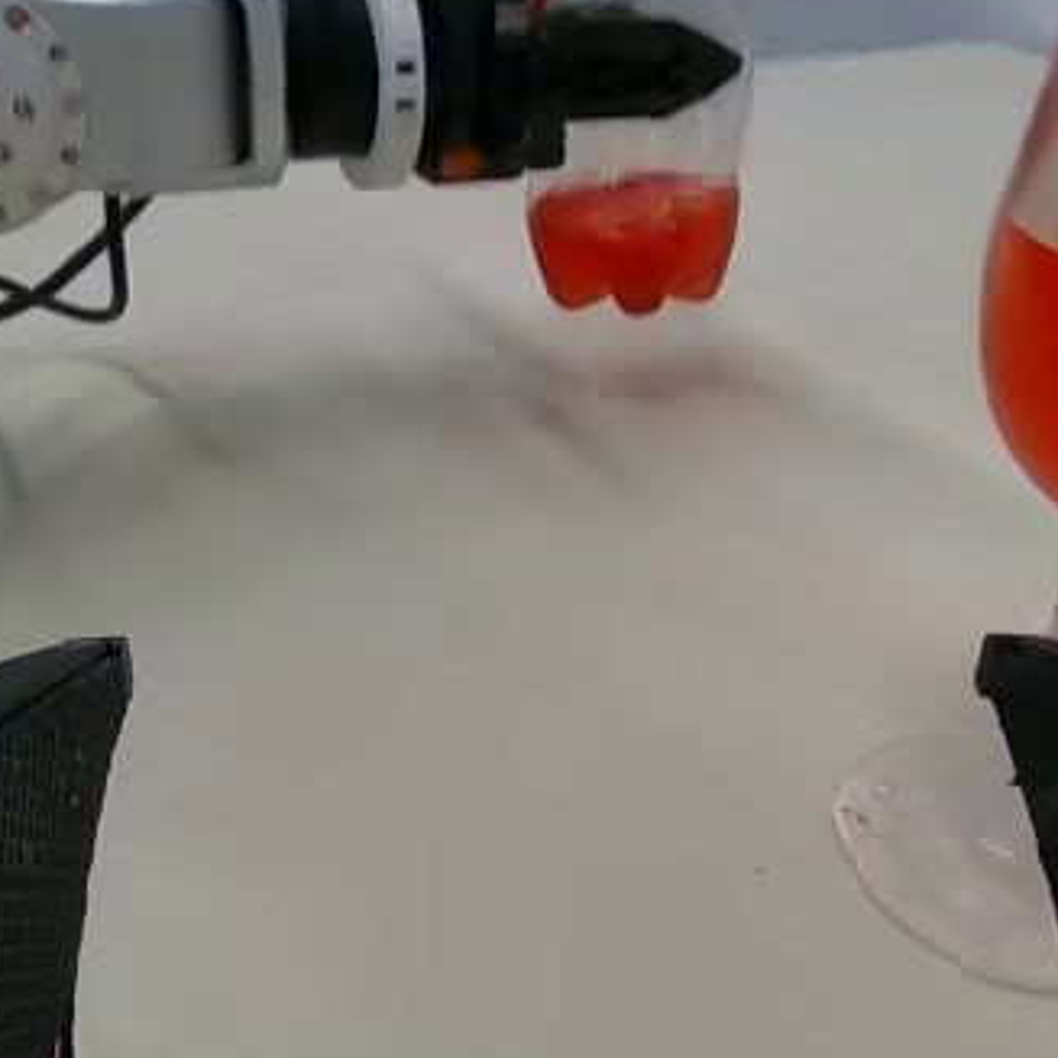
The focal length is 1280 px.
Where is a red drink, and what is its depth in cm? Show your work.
Pixel: (642, 244)
Edge pixels: (535, 244), (732, 244)
Size in the image = 732 - 535 = 197 px
Real size: about 6.3 cm
Depth = focal length * real size / size in the image = 1280 * 6.3 / 197 = 40.9 cm
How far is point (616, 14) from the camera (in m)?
0.360
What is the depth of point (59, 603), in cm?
32.1
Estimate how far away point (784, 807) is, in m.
0.269
